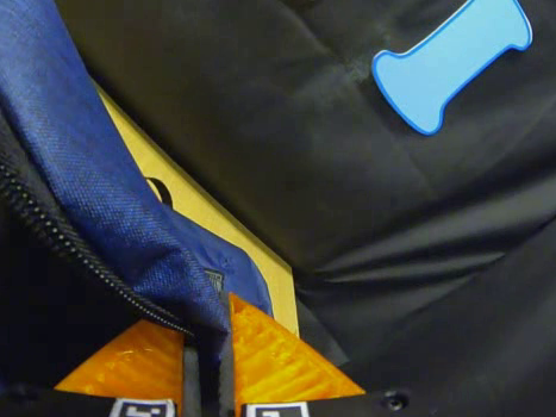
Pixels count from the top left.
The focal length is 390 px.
Q: Find the distance between the spot at (388, 55) and the camera. Tell me briefly.
A: The spot at (388, 55) sits about 498 mm away.
Q: How far does the spot at (425, 149) lie from the point of view of this shot? Tell me briefly.
A: That's 597 mm.
Q: Distance from the spot at (413, 367) to the spot at (261, 107)? Tell me briefly.
A: Roughly 734 mm in a straight line.
Q: From the camera's viewpoint, is the spot at (261, 107) closer in than the spot at (230, 236)?
A: Yep.
Q: In this picture, how far from the camera is the spot at (413, 367)? Tell me briefly.
A: I'd estimate 781 mm.
Q: I'd like the distance from the camera to the spot at (226, 225). Tell me briefly.
A: Around 638 mm.
Q: Determine whether the spot at (479, 142) is positioned at a distance of less than 880 mm from the camera.
A: Yep.
